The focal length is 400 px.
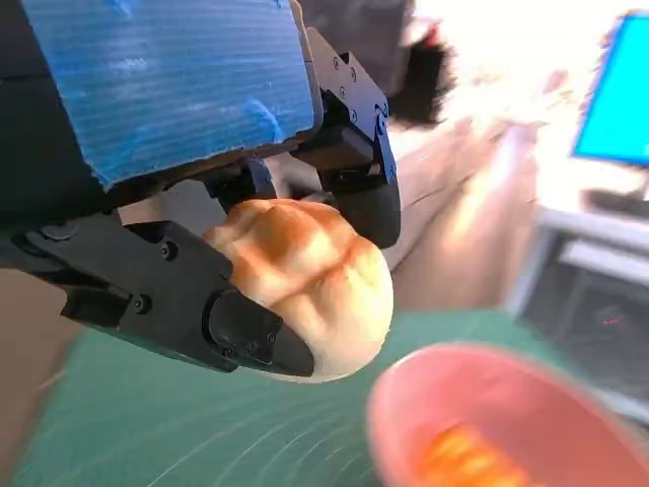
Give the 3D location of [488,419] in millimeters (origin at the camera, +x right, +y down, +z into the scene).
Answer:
(138, 145, 331)

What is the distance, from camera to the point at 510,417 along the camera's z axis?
327mm

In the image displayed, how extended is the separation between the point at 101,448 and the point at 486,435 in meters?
0.320

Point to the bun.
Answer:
[309, 289]

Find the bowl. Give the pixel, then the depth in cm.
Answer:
(487,397), 33.3 cm

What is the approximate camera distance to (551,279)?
1079 mm

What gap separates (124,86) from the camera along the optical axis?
0.054 m

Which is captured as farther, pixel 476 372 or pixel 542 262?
pixel 542 262

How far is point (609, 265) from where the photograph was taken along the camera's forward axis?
97.7 cm

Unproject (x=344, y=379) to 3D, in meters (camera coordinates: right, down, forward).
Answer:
(0.023, 0.148, 0.439)

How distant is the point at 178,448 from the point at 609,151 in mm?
1140

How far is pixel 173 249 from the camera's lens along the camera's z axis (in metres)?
0.085

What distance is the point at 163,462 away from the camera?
324mm

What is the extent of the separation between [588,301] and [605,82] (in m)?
0.559

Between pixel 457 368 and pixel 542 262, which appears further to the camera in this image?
pixel 542 262

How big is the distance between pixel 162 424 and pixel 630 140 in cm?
116.1

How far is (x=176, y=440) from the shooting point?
13.51 inches

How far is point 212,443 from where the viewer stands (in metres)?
0.346

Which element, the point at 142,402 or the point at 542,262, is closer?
the point at 142,402
